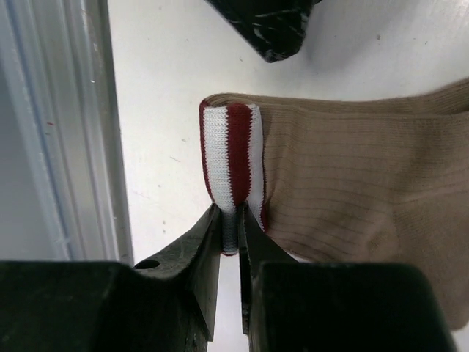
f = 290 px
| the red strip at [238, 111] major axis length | 45mm. |
